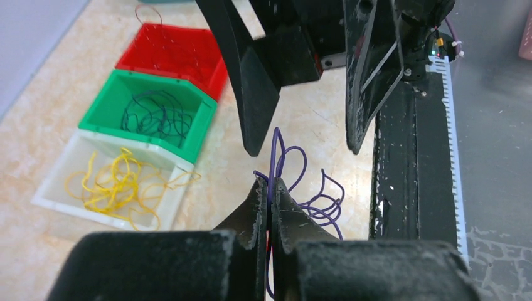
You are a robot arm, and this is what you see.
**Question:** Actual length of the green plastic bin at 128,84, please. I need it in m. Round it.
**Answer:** Estimated 0.19 m.

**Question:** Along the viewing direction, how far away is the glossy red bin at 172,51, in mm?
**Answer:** Depth: 542 mm.

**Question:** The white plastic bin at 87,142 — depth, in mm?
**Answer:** 418 mm or so.

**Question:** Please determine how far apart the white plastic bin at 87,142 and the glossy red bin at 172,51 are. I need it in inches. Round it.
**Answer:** That's roughly 9 in.

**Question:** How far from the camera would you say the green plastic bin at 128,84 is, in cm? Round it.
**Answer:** It's 48 cm away.

